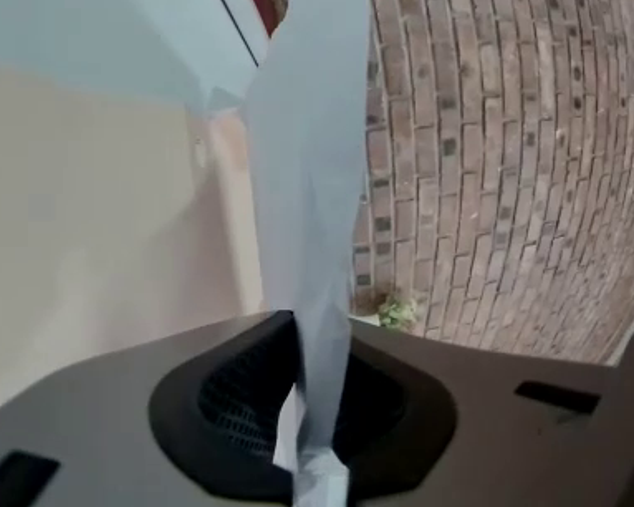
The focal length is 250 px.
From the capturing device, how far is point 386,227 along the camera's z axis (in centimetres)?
70.3

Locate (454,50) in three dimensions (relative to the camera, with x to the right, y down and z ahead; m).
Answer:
(0.346, -0.456, 0.437)

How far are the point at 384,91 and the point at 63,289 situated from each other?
2.108 feet

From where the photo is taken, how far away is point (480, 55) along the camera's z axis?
17.22 inches

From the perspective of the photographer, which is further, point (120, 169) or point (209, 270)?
point (209, 270)

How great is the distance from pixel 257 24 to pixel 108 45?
31.6cm

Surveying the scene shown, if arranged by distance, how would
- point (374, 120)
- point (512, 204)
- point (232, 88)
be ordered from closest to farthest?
point (232, 88), point (374, 120), point (512, 204)

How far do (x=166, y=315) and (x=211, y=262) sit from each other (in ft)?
0.263

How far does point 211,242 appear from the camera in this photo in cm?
24.8

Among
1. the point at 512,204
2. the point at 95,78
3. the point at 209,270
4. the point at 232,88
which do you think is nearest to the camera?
the point at 95,78

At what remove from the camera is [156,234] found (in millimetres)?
168

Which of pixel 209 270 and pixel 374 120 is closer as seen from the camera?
pixel 209 270

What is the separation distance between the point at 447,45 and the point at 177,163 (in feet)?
2.112

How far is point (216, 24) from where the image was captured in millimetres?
235

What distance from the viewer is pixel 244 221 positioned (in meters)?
0.334

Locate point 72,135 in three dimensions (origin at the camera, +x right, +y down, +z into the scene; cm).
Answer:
(-13.4, -5.7, 8.9)

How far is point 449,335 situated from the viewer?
3.133 ft

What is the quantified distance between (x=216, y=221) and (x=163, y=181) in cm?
9.0

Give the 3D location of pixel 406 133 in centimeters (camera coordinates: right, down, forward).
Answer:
(22.7, -28.5, 55.7)

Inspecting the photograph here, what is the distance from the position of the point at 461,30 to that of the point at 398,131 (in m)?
0.302

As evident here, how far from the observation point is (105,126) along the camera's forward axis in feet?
0.363

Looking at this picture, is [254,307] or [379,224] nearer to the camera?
[254,307]

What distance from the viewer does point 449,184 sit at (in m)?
0.627
